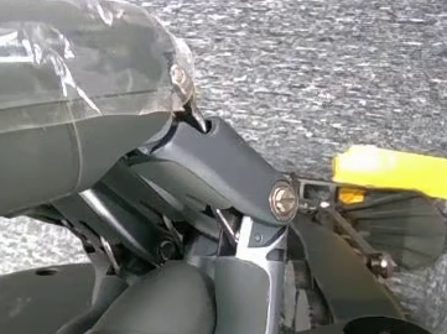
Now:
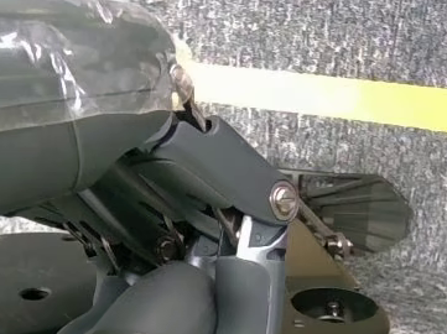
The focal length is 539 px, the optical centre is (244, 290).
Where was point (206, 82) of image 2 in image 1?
hidden
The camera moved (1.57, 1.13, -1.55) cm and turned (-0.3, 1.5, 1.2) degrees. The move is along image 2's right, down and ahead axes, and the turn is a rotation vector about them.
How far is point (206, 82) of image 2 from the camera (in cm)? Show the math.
Same point in image 1: hidden, so can't triangulate
Estimated depth ≈ 47.9 cm
